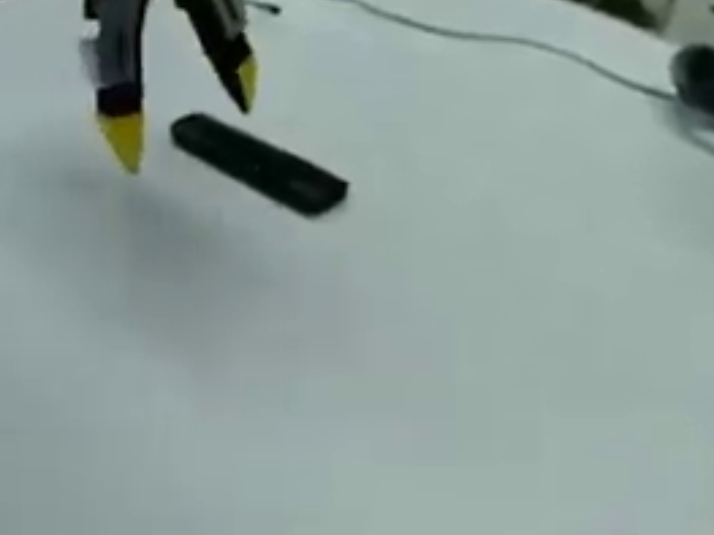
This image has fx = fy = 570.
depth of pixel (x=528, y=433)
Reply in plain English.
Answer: Around 11 inches.
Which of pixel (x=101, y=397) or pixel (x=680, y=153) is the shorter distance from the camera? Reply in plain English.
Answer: Going with pixel (x=101, y=397).
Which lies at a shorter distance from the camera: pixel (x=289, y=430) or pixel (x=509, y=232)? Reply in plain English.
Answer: Pixel (x=289, y=430) is closer.
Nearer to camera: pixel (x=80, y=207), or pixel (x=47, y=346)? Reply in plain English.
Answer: Pixel (x=47, y=346) is closest.
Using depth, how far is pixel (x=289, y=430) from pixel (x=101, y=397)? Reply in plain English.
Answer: roughly 4 inches
